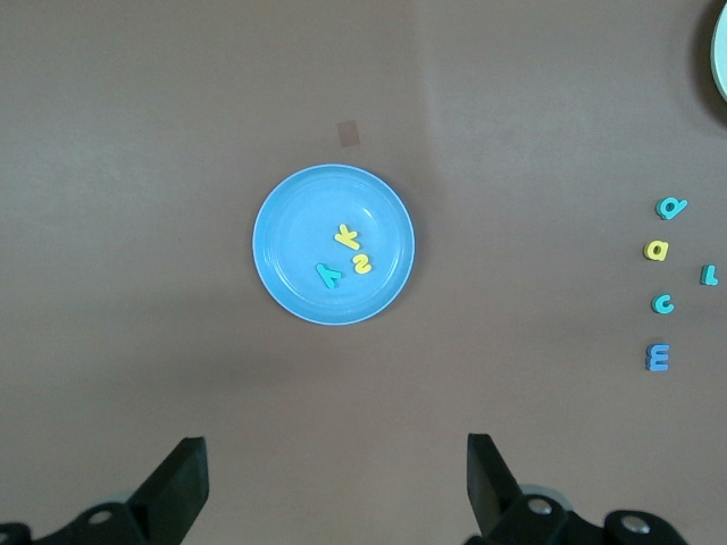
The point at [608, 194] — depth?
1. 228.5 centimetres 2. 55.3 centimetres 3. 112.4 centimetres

2

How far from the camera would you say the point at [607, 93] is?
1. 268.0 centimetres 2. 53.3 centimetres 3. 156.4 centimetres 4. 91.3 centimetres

2

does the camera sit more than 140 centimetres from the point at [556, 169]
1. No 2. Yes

1

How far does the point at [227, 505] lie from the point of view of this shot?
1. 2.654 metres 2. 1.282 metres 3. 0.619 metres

3

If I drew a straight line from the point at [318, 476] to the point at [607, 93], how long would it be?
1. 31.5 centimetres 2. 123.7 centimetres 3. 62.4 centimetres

3

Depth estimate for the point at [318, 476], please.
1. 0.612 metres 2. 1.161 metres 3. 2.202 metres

1

